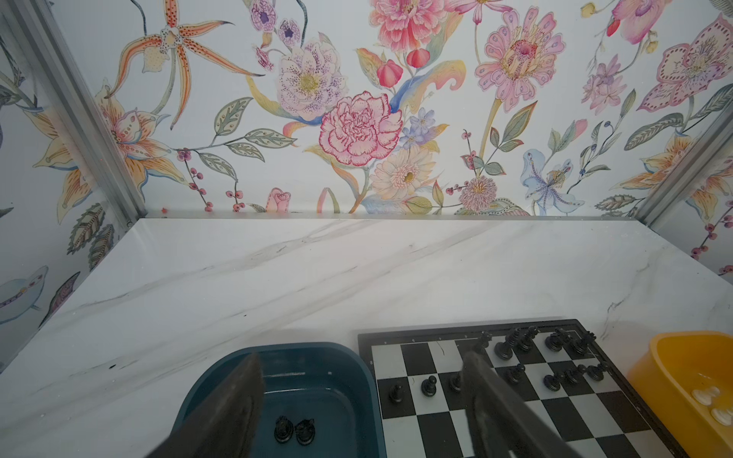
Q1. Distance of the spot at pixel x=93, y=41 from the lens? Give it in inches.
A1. roughly 14.5 inches

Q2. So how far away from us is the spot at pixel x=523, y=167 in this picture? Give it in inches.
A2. roughly 22.8 inches

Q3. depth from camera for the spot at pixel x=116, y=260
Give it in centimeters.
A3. roughly 40.2 centimeters

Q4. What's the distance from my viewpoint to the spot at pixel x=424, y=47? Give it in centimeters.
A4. roughly 42.8 centimeters

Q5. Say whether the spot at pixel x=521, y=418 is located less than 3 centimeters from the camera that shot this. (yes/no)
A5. no

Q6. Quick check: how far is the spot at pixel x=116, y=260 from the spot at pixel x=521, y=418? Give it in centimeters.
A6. roughly 54.4 centimeters

